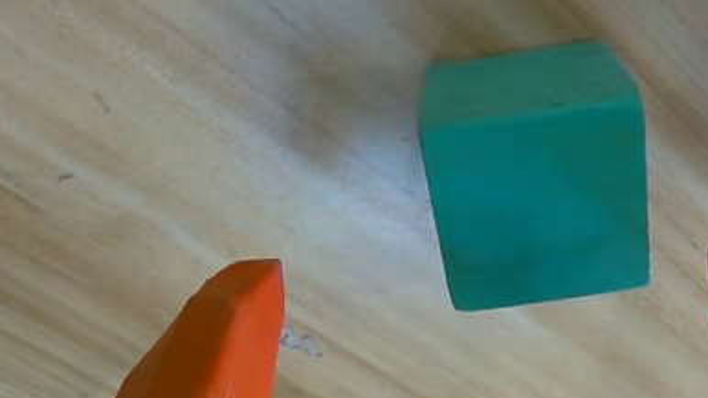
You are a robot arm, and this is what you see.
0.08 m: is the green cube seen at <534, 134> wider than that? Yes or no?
no

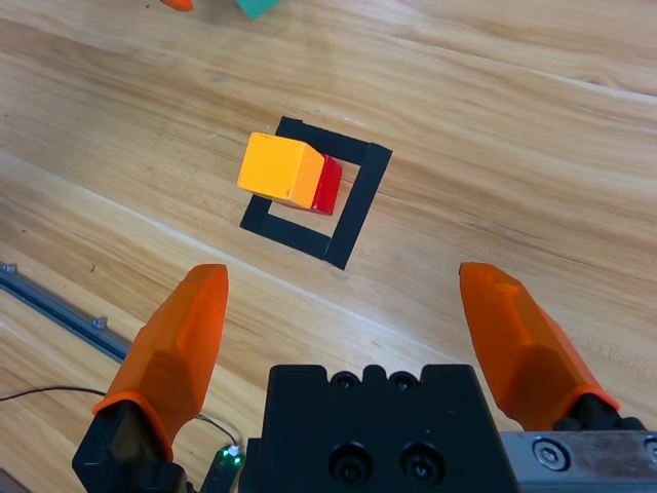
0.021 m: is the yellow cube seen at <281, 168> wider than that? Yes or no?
yes

